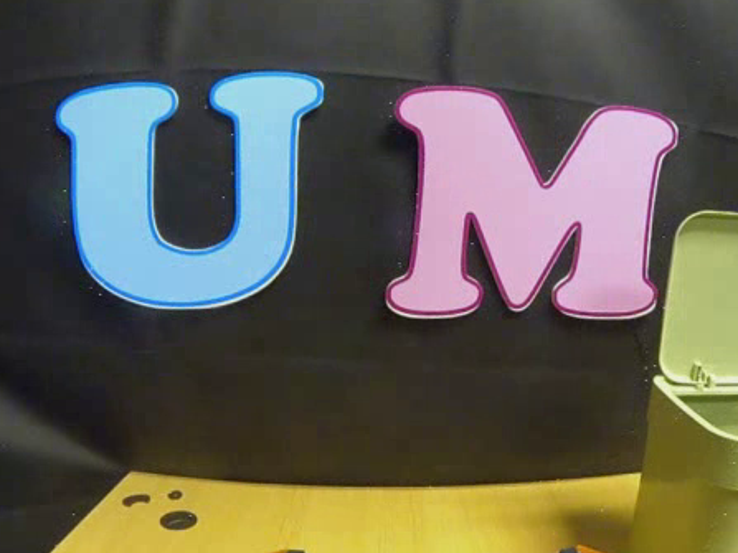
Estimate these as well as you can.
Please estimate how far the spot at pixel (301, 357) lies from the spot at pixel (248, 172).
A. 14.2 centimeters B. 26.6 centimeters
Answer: B. 26.6 centimeters
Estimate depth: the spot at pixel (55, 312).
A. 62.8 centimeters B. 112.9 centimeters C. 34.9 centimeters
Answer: A. 62.8 centimeters
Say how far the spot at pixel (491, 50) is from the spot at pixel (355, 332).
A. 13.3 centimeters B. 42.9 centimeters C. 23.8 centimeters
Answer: B. 42.9 centimeters
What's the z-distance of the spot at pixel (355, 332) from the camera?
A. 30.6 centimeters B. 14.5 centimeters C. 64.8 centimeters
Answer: C. 64.8 centimeters
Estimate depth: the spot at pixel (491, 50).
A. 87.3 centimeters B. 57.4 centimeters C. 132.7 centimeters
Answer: B. 57.4 centimeters
